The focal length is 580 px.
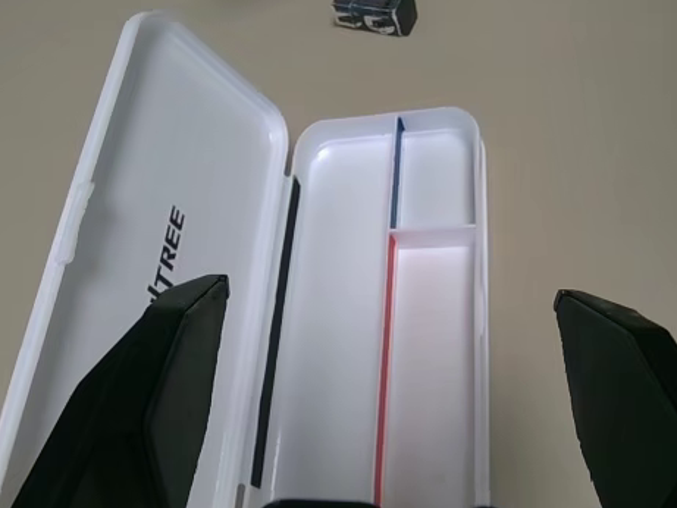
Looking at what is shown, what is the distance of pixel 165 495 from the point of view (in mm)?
85

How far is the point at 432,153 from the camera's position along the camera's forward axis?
264 millimetres

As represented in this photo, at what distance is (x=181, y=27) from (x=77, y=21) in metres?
0.215

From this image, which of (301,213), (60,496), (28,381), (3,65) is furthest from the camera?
(3,65)

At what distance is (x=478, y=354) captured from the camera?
0.213 meters

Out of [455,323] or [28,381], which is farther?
[455,323]

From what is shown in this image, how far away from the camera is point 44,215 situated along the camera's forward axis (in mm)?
325

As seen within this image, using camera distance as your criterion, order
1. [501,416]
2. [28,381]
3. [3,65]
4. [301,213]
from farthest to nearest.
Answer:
[3,65] > [301,213] > [501,416] > [28,381]

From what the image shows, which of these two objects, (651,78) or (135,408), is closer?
(135,408)

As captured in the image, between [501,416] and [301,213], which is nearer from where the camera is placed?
[501,416]

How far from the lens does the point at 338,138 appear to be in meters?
0.282

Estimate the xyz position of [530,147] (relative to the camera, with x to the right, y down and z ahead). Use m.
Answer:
(0.084, -0.046, 0.254)

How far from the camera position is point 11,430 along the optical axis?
15.4cm

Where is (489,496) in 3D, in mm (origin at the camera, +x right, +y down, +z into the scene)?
(52, 84, 194)

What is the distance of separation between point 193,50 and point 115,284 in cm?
10.5

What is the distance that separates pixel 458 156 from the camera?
25.9cm

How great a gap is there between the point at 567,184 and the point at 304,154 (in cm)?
12.0

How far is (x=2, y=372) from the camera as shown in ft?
0.926

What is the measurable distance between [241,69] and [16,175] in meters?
0.147

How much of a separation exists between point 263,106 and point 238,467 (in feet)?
0.514

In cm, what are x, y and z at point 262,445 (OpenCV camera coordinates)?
(-2.9, 7.4, 22.0)

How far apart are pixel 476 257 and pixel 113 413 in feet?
0.569

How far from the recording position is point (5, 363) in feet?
0.932
